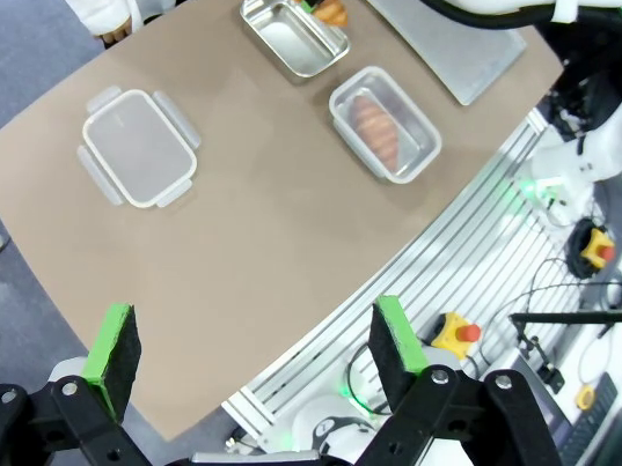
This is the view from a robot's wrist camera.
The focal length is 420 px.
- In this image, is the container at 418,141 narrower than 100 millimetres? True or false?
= false
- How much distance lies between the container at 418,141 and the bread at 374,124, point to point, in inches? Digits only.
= 3.4
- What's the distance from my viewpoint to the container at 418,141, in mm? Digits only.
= 702
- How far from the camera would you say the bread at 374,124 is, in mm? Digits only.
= 703
